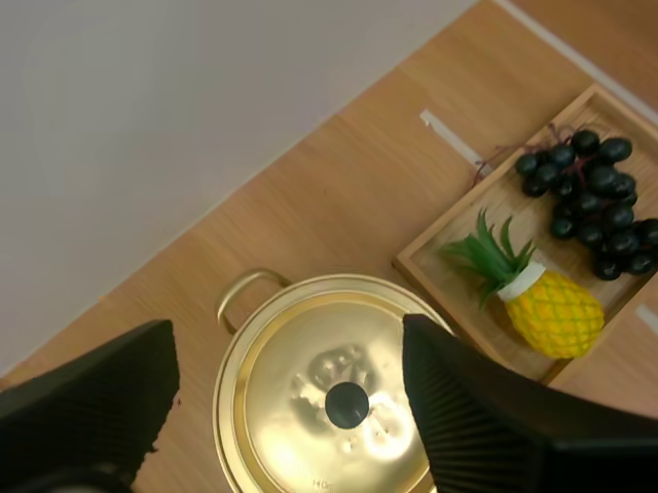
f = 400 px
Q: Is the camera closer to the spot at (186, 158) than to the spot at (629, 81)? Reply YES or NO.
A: YES
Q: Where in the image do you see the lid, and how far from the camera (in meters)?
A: (299, 402), 0.255 m
